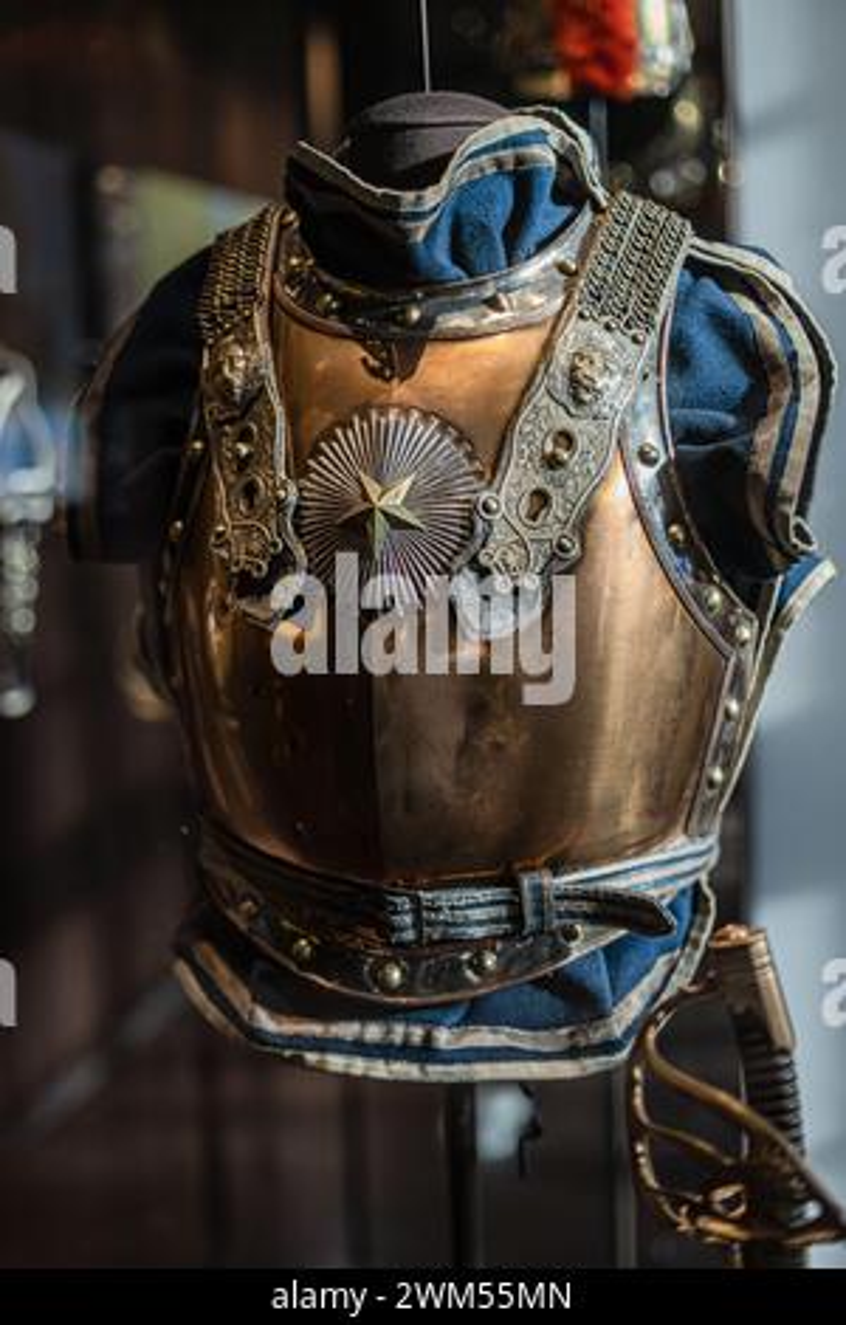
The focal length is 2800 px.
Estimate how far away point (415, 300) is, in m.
1.675
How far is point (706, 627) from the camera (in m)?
1.686
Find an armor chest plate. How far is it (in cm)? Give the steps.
Location: (449, 728)
Endpoints: (190, 531), (692, 802)
Span in the image = √((692 − 190)² + (802 − 531)²) = 570 px
Actual span ≈ 34.1 cm
Distance from the camera = focal length × actual span ÷ span in the image = 2800 × 34.1 ÷ 570 = 167.5 cm
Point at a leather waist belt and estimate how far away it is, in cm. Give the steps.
Location: (438, 917)
Endpoints: (229, 917), (669, 911)
Span in the image = √((669 − 229)² + (917 − 911)²) = 440 px
Actual span ≈ 26.5 cm
Distance from the camera = focal length × actual span ÷ span in the image = 2800 × 26.5 ÷ 440 = 168.6 cm
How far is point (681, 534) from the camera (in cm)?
167.0
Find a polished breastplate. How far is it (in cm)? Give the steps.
Location: (458, 497)
Endpoints: (441, 288), (463, 993)
Span in the image = √((463 − 441)² + (993 − 288)²) = 705 px
Actual span ≈ 42.2 cm
Distance from the camera = focal length × actual span ÷ span in the image = 2800 × 42.2 ÷ 705 = 167.6 cm
